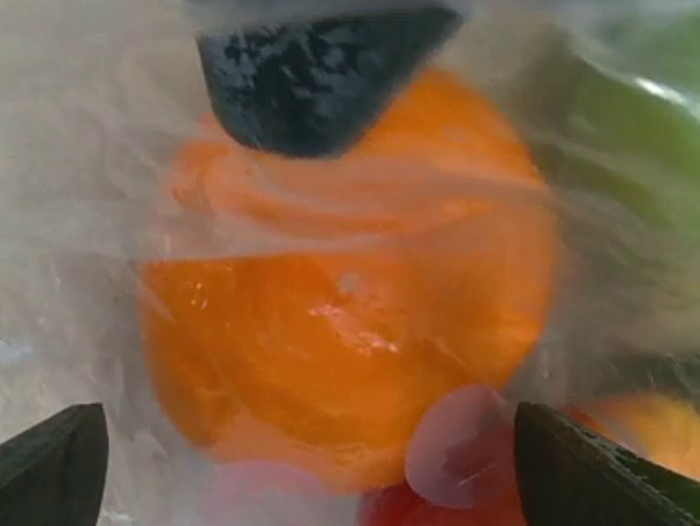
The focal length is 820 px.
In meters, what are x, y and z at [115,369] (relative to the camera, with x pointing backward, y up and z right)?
(-0.187, -0.024, -0.054)

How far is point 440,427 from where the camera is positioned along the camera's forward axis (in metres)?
0.148

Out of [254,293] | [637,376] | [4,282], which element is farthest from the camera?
[637,376]

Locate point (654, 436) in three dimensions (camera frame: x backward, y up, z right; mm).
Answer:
(-161, -33, 58)

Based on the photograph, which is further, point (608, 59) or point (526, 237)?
point (608, 59)

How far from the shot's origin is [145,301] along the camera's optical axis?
0.147 metres

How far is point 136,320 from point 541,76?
11.3 cm

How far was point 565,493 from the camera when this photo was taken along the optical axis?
117mm

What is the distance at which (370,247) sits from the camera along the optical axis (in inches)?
5.63

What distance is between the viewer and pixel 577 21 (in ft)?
0.639

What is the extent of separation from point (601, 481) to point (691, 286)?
117mm

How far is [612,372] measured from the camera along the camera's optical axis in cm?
20.6

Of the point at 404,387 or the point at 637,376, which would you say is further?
the point at 637,376

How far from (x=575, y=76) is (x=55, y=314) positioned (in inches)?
5.26

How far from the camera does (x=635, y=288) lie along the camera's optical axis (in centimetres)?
20.5

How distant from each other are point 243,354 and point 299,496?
76 millimetres

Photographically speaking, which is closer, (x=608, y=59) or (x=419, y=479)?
(x=419, y=479)

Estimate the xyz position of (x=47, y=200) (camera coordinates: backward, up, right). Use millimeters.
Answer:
(-177, 14, -67)

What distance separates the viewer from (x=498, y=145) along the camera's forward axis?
15.6 cm

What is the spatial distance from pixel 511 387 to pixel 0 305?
0.111 metres

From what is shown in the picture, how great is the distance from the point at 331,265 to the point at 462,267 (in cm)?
2.5

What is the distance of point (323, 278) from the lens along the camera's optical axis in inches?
5.45

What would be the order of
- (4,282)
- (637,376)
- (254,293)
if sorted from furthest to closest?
(637,376)
(4,282)
(254,293)
